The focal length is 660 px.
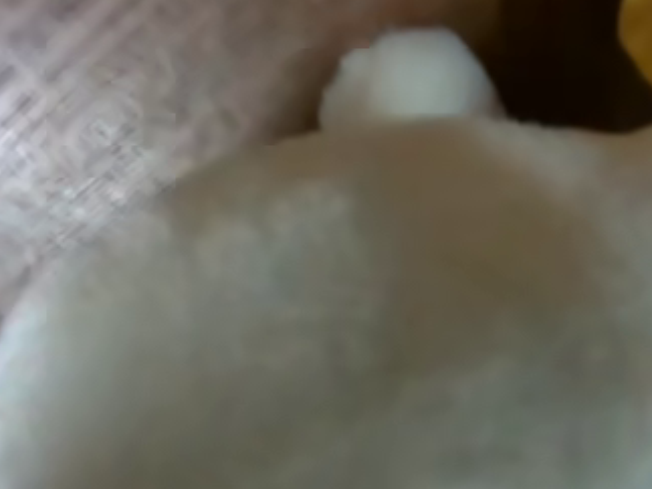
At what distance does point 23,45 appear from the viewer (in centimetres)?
9.5

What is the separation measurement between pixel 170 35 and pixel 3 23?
2.2 cm

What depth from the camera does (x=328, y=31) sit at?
0.285 feet

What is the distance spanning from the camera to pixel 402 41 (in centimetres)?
8.1

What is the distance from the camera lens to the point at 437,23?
0.084m

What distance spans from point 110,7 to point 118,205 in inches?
1.12

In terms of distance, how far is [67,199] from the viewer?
0.346 ft

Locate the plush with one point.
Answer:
(493,364)

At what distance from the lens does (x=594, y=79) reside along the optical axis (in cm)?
8.4

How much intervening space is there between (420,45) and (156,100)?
3.8 centimetres

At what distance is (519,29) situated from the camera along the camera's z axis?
0.083 meters

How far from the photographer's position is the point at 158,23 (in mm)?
90

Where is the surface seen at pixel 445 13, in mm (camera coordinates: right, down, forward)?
(15, -29, 83)

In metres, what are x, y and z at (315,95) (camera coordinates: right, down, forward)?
(-0.001, -0.020, 0.091)
